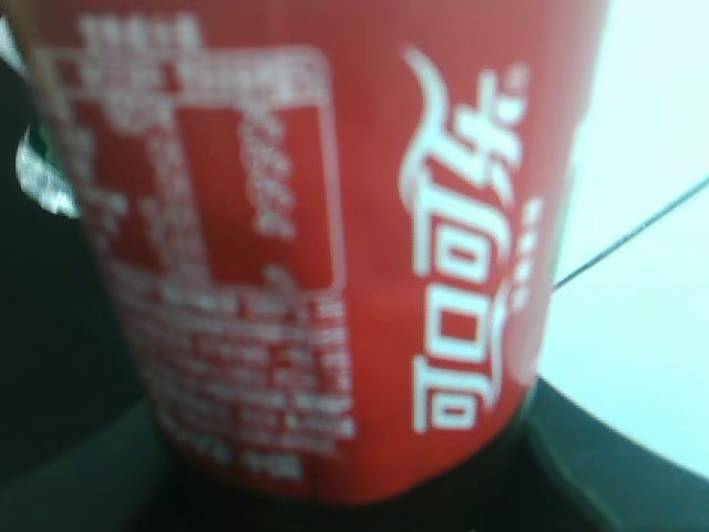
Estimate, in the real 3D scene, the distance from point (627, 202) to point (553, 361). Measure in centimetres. 12.4 cm
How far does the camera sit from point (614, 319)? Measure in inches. 14.5 in
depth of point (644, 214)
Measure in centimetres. 34.5 cm
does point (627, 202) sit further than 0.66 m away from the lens no
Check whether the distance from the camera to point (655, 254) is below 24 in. yes
